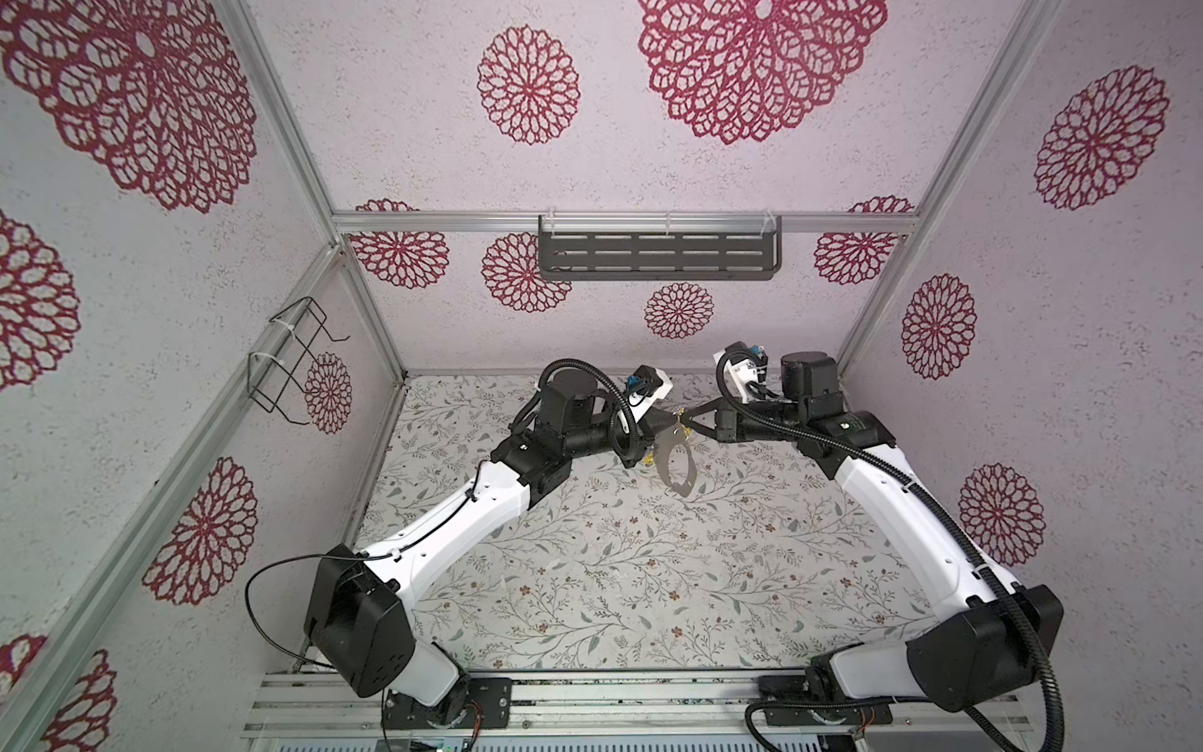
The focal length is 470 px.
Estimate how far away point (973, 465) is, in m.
0.848
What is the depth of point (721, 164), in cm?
88.0
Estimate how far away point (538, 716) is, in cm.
74.9
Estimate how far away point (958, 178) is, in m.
0.865
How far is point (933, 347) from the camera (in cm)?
95.4
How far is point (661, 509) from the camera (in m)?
0.984
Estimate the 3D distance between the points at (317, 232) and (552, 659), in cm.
92.9
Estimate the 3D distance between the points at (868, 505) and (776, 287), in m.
0.718
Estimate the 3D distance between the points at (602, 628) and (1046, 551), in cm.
71.4
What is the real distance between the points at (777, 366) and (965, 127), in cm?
61.2
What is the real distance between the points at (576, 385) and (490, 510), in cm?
17.9
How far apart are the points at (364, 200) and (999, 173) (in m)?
1.154
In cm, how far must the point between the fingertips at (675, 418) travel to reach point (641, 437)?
10.6
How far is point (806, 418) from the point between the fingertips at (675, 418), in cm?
19.3
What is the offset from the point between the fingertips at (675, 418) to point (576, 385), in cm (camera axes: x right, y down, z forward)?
-14.4, -4.1, -14.1
